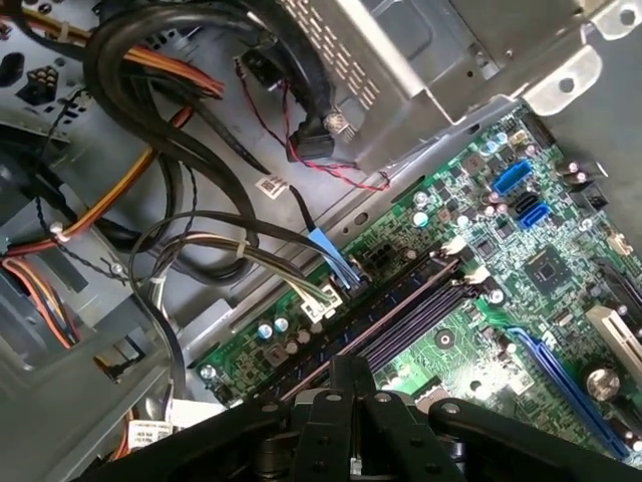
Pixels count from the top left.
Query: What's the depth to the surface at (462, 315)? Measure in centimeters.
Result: 23.2
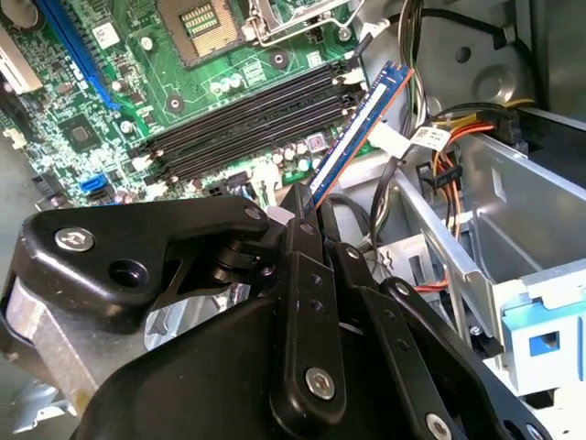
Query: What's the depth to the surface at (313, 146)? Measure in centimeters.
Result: 24.7
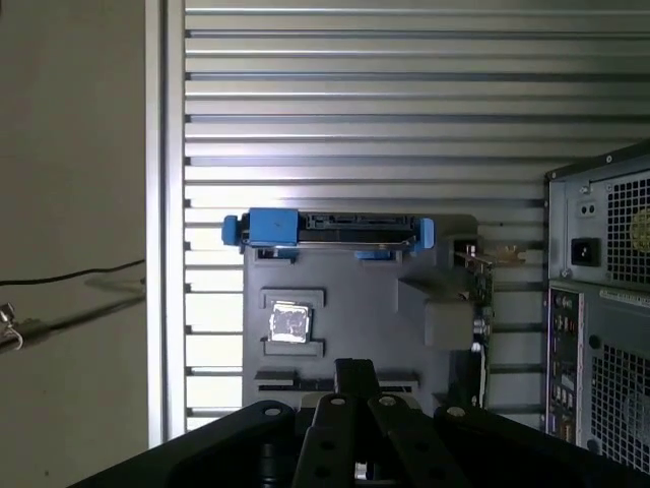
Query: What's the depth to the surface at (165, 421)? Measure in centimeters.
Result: 38.1
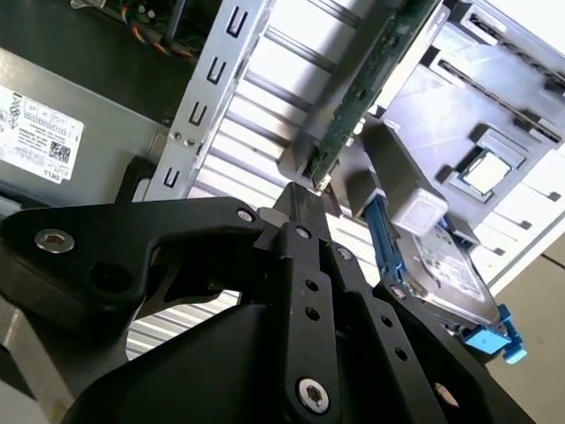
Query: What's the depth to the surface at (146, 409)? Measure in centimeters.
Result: 5.4
